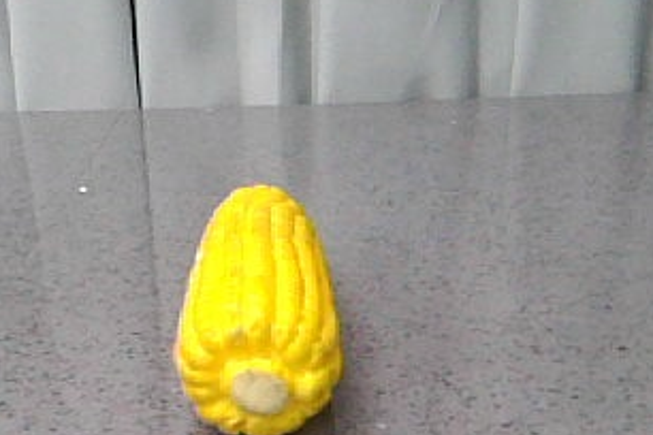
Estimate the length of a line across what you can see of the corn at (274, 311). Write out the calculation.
True size ≈ 4.9 cm
Edges: (182, 311), (338, 311)
Size in the image = 338 - 182 = 156 px
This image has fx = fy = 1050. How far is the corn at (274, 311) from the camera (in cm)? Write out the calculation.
Distance from the camera = focal length * true size / size in the image = 1050 * 4.9 / 156 = 33.0 cm
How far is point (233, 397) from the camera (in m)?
0.305
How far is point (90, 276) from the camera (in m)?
0.464
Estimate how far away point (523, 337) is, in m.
0.387
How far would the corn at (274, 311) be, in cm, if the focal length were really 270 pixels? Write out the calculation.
Distance from the camera = focal length * true size / size in the image = 270 * 4.9 / 156 = 8.5 cm
